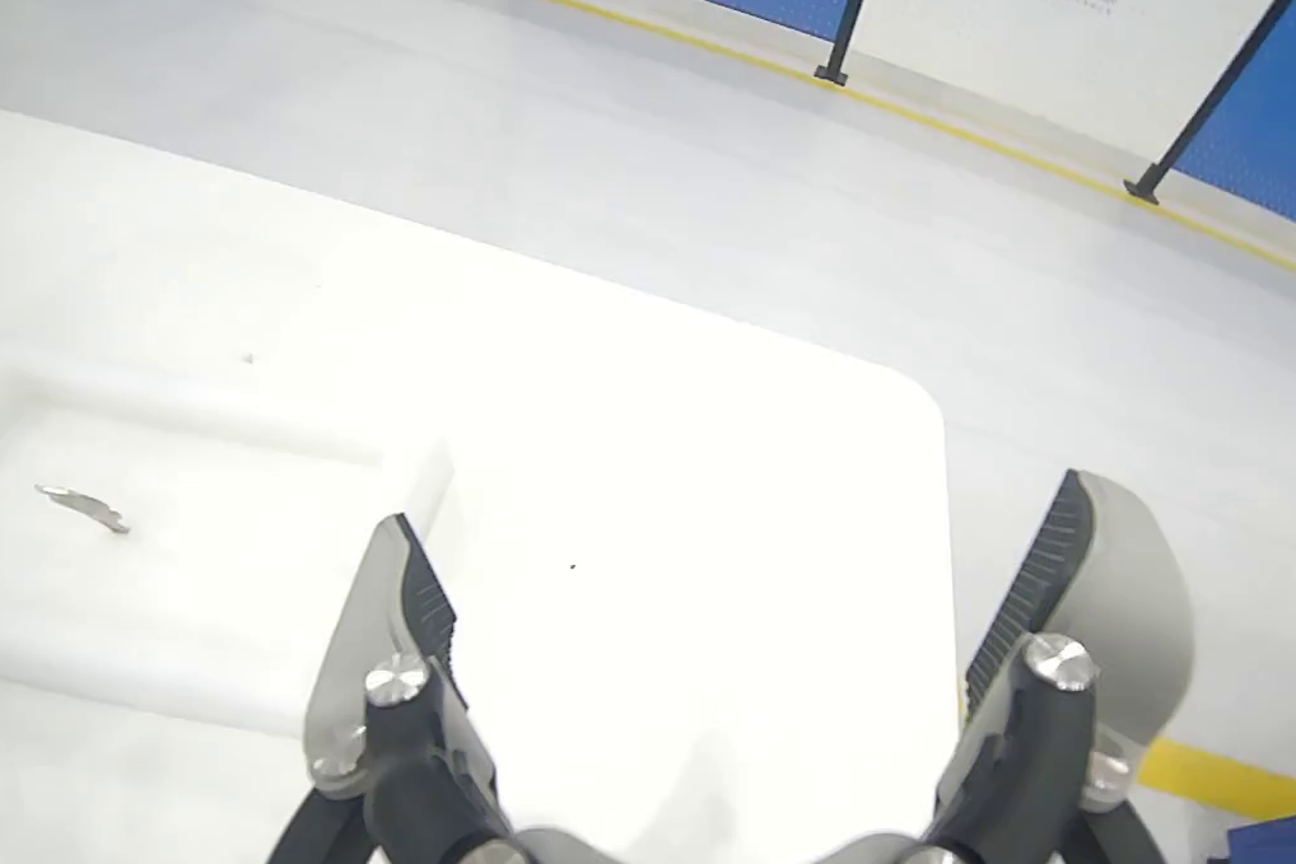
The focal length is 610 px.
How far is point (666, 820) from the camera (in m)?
0.287
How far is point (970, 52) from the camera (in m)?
2.478
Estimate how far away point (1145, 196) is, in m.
2.610
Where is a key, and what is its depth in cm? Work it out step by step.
Position in the image: (83, 507)
Edges: (45, 485), (127, 527)
Apparent size = √((127 - 45)² + (527 - 485)²) = 92 px
Physical size ≈ 4.6 cm
Depth = focal length · physical size / apparent size = 610 · 4.6 / 92 = 30.5 cm
